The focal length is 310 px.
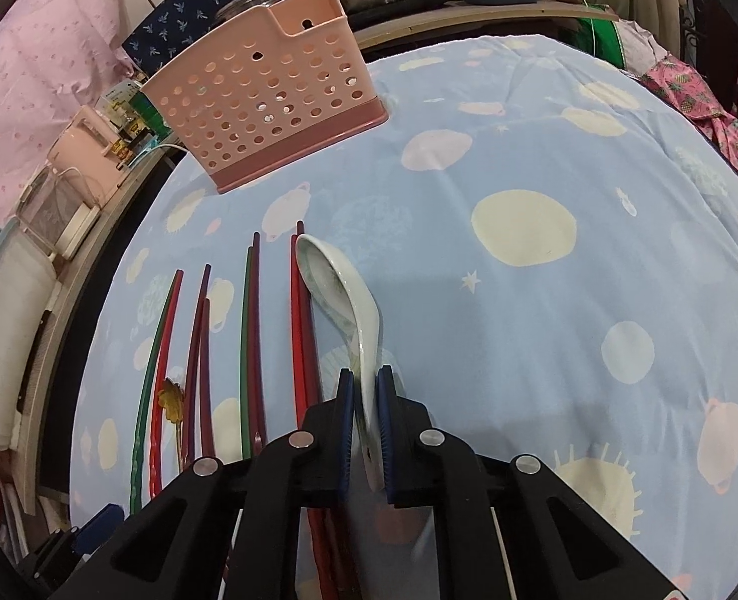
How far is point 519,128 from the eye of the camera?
168mm

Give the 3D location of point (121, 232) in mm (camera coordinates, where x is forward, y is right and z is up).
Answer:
(446, -473, 130)

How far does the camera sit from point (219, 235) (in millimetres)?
231

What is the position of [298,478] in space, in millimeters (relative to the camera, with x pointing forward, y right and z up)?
(65, -17, -43)

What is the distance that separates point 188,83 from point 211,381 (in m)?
0.23

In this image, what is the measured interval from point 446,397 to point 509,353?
0.03 metres

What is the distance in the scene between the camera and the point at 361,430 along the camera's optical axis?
0.11 metres

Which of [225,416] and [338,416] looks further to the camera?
[225,416]

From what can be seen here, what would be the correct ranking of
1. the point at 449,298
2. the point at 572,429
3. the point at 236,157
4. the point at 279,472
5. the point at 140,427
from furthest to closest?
the point at 236,157 → the point at 140,427 → the point at 449,298 → the point at 572,429 → the point at 279,472

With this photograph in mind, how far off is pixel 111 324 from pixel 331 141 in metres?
0.30

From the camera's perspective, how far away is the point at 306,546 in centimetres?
9.4

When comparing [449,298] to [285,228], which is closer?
[449,298]

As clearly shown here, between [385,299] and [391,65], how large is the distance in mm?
365

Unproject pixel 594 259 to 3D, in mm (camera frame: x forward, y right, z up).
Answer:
(111, 100, 18)

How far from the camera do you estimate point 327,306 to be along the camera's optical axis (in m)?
0.14

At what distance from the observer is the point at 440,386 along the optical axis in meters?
0.11

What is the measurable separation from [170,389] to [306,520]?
0.367ft

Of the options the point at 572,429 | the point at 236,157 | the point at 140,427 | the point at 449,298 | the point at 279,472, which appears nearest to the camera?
the point at 279,472

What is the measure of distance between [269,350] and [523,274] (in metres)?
0.13

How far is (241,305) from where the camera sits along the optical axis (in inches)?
6.99

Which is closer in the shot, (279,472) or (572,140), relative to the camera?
(279,472)

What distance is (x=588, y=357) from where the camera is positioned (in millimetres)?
94

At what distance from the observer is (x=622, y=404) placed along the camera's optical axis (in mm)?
80
